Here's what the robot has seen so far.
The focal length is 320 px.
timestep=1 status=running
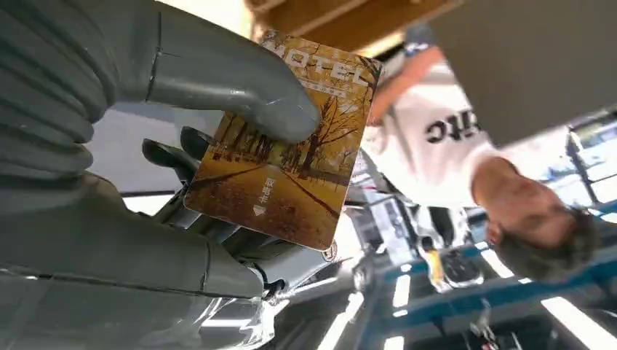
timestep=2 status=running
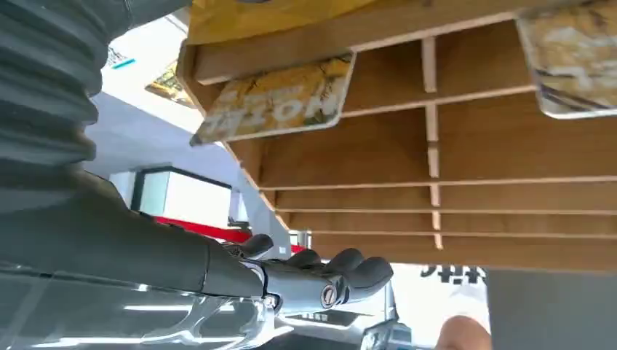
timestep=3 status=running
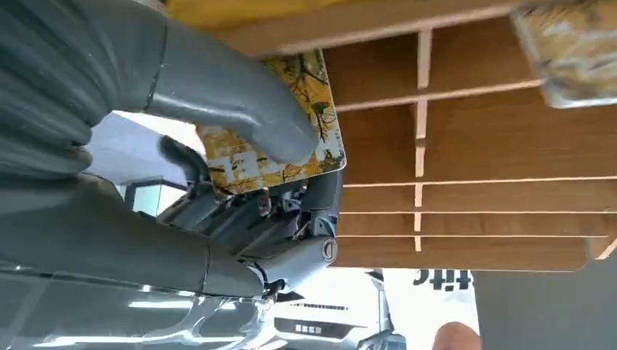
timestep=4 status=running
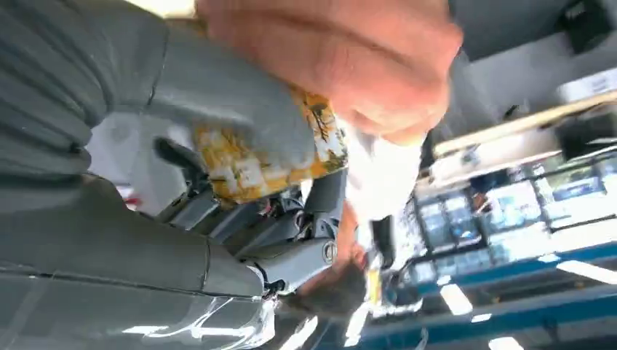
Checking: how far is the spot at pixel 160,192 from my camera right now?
About 131.6 centimeters.

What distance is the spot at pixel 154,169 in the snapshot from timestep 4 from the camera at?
About 133.4 centimeters.

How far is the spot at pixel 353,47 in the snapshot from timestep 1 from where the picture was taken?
About 24.4 centimeters.

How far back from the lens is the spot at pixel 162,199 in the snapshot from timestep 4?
About 131.3 centimeters.

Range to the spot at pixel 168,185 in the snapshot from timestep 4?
About 134.4 centimeters.

